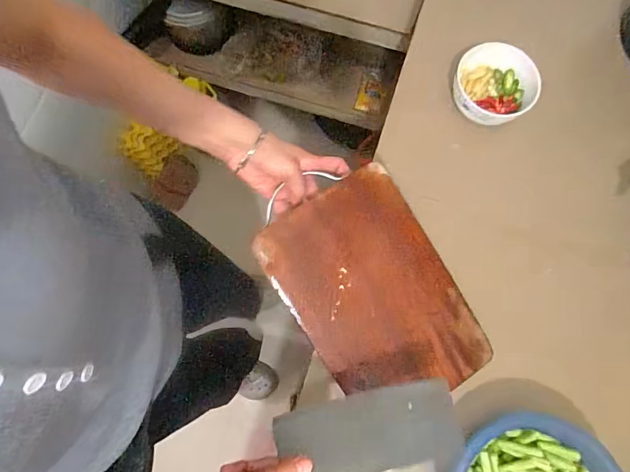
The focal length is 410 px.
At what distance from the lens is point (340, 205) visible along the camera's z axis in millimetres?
459

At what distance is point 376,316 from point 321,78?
844 mm

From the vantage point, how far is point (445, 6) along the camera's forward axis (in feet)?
3.011

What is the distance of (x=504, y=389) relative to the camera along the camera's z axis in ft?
1.682

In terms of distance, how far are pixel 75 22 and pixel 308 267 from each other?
315 mm

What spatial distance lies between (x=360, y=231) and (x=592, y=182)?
416 millimetres

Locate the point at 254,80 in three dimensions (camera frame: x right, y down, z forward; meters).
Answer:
(-0.171, -0.439, 1.144)

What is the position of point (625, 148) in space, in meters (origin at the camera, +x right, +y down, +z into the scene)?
(0.457, -0.129, 0.597)

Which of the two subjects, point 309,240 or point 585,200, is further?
point 585,200

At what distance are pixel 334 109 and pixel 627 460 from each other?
38.12 inches

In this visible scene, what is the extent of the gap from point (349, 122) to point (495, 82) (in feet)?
2.077

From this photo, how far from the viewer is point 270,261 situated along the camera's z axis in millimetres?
445

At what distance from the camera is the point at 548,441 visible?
44.7cm

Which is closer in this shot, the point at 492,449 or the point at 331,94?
the point at 492,449

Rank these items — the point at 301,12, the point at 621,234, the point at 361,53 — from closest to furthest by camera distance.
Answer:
the point at 621,234
the point at 301,12
the point at 361,53

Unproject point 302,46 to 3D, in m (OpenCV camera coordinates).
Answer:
(-0.034, -0.512, 1.093)

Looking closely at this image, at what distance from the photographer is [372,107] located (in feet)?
3.597

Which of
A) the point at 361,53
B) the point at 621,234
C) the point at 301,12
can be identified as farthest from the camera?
the point at 361,53

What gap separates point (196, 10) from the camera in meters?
0.997

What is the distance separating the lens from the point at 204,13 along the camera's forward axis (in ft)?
3.318

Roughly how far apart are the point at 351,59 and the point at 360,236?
769mm

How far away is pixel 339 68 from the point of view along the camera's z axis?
1.095 meters

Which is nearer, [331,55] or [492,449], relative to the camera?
[492,449]
